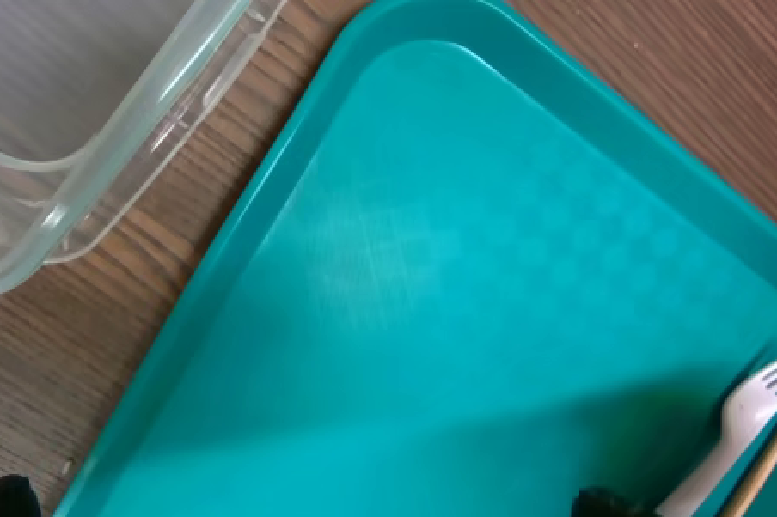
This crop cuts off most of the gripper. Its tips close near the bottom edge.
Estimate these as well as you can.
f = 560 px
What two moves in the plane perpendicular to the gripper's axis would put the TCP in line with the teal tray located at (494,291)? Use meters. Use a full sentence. Aligning the claw with the teal tray located at (494,291) in the tool frame takes 0.079 m to the right and 0.024 m down.
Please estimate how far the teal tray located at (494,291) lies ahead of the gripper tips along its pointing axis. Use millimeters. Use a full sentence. In the pointing direction, the distance still to close between the jaws and the teal tray located at (494,291) is 144 mm.
